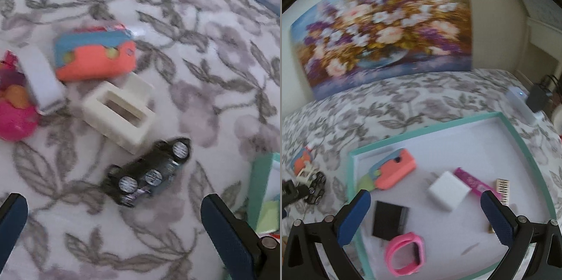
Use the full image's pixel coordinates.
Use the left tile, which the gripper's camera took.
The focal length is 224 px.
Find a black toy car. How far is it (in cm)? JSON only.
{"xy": [148, 172], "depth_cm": 14.6}
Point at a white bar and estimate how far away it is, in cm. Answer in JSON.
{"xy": [43, 79], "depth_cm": 15.2}
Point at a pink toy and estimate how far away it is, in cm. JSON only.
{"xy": [12, 102], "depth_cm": 15.0}
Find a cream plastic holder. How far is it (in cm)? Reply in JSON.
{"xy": [119, 111], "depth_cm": 17.2}
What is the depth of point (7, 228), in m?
0.083
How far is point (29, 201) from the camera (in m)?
0.162
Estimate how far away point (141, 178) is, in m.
0.145
